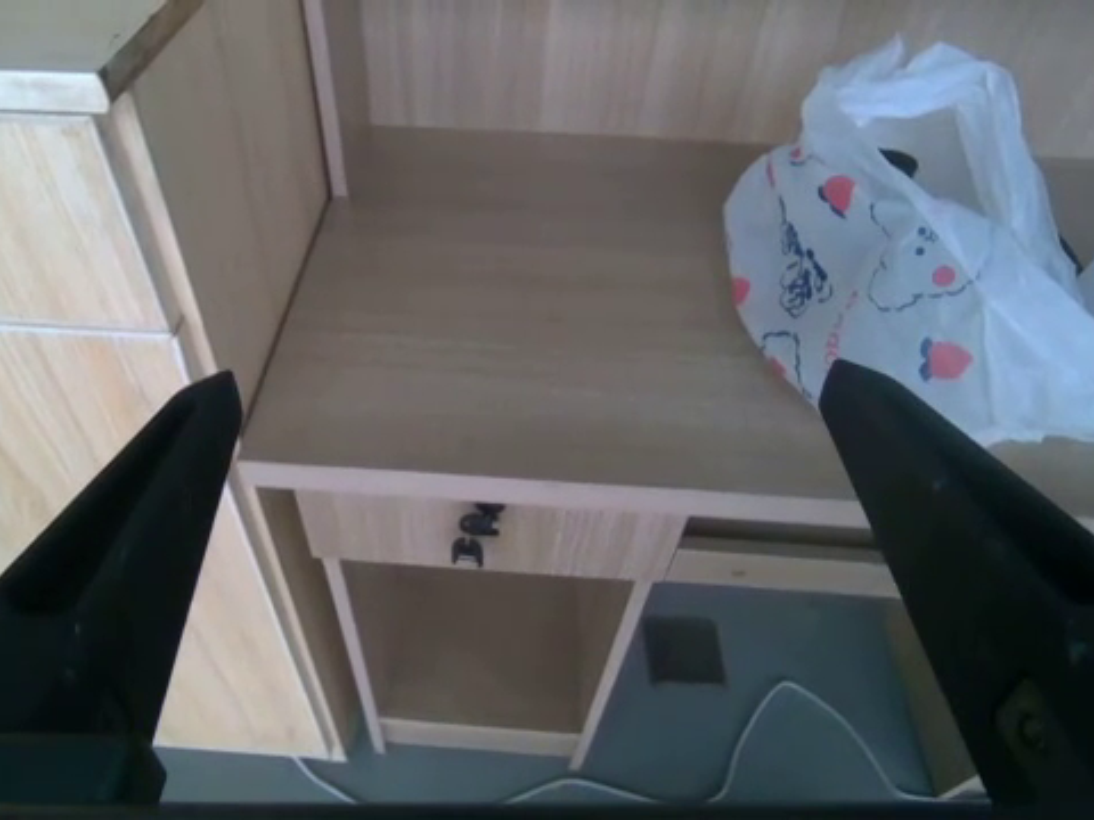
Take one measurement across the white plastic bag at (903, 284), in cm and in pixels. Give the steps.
True size ≈ 22.9 cm
Endpoints: (761, 350), (1051, 217)
Apparent size = sqrt((1051 - 761)^2 + (350 - 217)^2) = 319 px
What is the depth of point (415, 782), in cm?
93.0
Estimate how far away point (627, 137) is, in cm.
71.4
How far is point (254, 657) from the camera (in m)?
0.687
